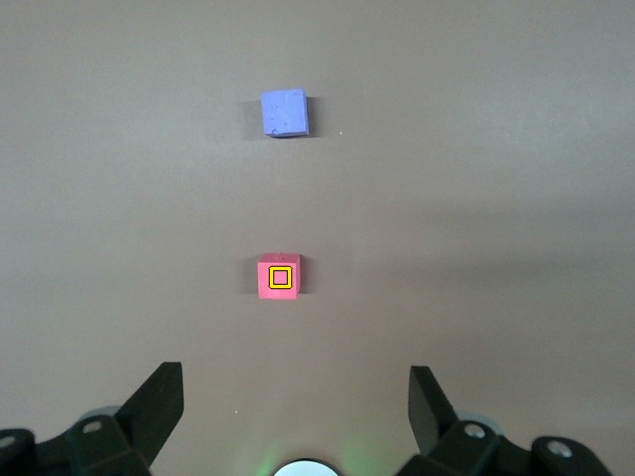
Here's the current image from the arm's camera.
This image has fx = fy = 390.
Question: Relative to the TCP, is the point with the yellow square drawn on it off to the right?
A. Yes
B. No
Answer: B.

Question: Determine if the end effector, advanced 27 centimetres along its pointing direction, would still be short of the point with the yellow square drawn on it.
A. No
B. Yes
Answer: B.

